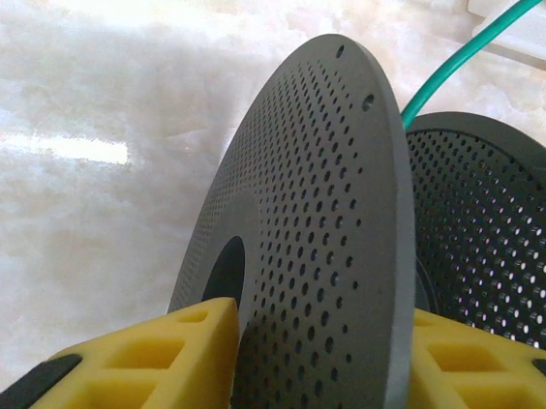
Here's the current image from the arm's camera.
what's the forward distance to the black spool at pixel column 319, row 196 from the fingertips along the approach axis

Approx. 0.6 centimetres

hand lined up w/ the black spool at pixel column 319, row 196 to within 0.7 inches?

No

